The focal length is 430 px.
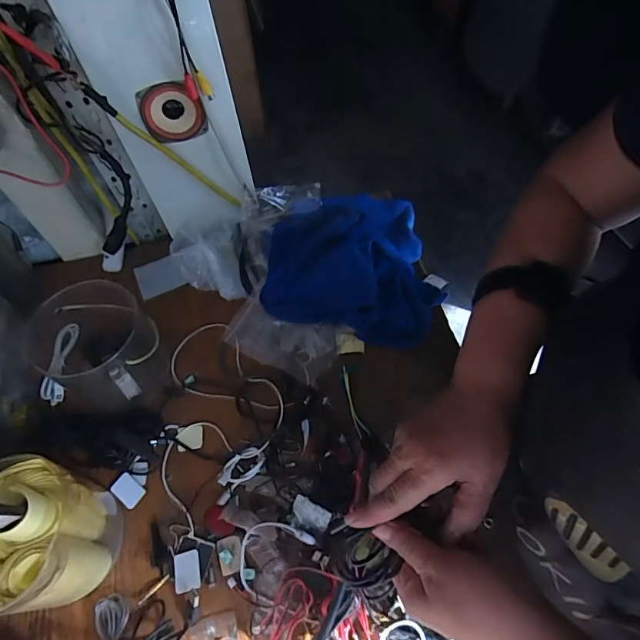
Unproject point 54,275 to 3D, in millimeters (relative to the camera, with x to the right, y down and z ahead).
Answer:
(-406, -67, 662)

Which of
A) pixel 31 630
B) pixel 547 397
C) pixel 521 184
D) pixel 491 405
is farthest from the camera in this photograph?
pixel 521 184

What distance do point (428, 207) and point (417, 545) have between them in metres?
1.63

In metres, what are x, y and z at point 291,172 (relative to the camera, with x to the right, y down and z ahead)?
(-0.128, -0.655, 1.930)

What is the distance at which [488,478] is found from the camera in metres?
0.30

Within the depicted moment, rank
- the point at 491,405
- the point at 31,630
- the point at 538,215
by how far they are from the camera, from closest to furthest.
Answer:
the point at 491,405 < the point at 538,215 < the point at 31,630

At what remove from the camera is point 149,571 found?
0.46 m

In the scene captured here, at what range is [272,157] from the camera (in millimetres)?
1879

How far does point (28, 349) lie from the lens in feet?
1.65

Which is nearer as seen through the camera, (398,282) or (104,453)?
(104,453)

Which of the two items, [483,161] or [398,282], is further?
[483,161]

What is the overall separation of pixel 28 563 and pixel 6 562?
0.059 ft

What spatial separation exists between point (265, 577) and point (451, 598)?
25.3cm

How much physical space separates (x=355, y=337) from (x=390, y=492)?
29.0cm

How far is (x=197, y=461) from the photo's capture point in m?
0.51

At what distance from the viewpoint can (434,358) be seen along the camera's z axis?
56.9cm

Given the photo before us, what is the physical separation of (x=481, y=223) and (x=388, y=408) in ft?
4.07

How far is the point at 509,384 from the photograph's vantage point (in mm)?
310

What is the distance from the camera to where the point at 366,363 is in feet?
1.88

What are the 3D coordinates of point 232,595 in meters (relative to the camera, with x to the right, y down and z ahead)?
(-0.091, 0.288, 0.454)

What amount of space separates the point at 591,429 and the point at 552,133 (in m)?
1.83

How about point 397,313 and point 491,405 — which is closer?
point 491,405

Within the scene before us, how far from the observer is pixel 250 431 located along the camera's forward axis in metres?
0.53
